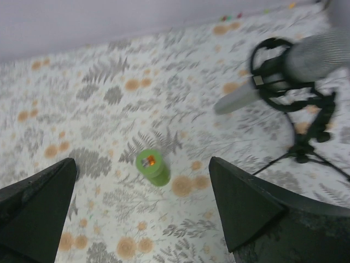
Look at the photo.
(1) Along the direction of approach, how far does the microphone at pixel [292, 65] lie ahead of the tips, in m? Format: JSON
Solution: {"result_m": 0.140}
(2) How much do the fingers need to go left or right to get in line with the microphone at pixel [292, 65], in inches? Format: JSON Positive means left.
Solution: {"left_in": -6.5}
